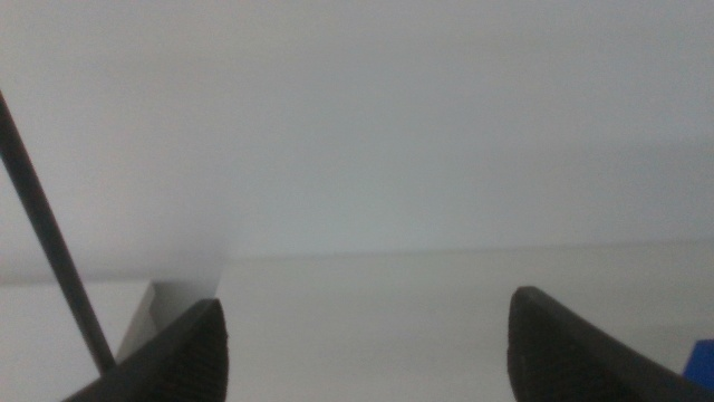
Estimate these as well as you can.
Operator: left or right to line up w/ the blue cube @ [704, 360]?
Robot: Right!
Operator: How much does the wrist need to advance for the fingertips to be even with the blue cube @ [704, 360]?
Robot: It's 227 millimetres.
